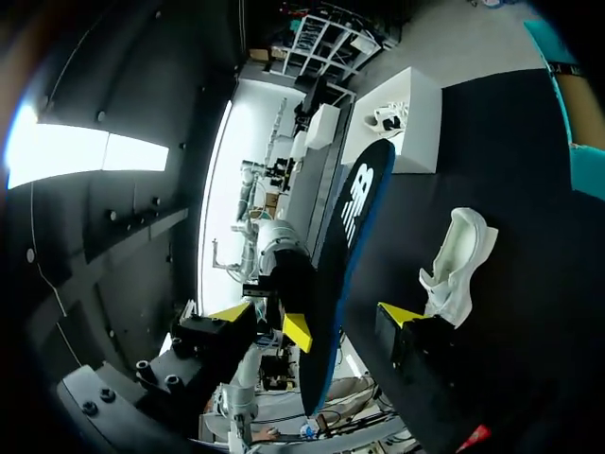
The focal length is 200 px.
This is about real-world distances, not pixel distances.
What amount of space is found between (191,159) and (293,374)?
5.539 m

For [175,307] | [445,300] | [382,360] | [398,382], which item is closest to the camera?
[445,300]

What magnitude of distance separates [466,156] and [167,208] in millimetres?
4992

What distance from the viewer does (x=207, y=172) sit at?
4.012 m

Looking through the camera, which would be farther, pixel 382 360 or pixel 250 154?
pixel 250 154

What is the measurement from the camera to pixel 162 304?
3.578m

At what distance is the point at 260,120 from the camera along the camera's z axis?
158.07 inches

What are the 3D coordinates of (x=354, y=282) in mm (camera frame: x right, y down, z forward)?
(158, 206, 796)

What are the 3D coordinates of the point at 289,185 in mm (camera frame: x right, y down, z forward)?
(-533, -918, 3794)

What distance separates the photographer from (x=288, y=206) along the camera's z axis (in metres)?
2.637

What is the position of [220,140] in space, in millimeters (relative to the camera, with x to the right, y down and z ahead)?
(-2279, -2186, 3947)

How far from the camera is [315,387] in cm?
12.5

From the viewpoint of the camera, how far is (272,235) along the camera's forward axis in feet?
1.214

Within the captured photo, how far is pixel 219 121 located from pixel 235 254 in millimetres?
3325

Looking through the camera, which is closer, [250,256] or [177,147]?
[250,256]

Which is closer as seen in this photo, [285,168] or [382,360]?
[382,360]

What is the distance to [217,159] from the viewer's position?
4.080m

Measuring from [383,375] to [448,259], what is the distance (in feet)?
1.406

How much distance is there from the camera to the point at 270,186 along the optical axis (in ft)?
14.409

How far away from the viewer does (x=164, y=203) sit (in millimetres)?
3366

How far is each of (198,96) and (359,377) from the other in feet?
19.427

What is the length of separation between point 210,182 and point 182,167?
0.865 meters

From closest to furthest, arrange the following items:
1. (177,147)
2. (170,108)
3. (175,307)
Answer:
1. (170,108)
2. (177,147)
3. (175,307)
